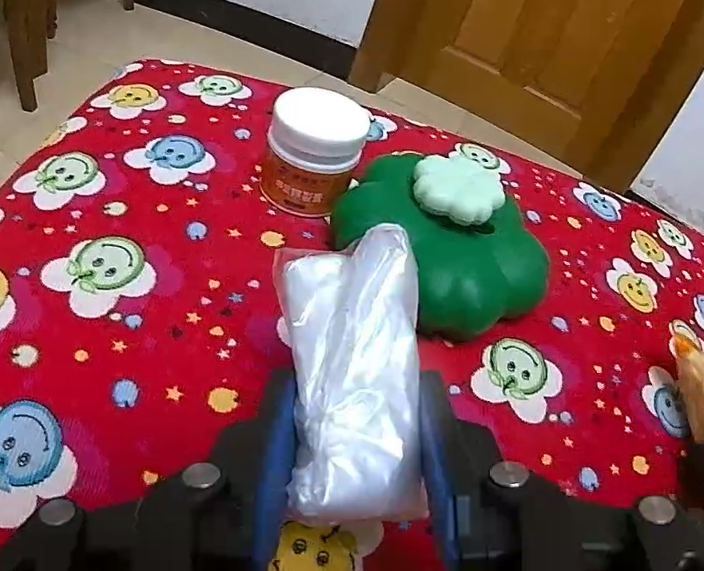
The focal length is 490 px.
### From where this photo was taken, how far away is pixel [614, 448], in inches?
6.5

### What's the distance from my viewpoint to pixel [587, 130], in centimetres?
149.9

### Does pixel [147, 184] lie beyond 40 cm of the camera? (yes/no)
no

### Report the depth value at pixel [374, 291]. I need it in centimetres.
11.5

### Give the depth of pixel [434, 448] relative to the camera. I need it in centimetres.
9.1

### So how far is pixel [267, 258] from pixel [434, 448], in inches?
4.5

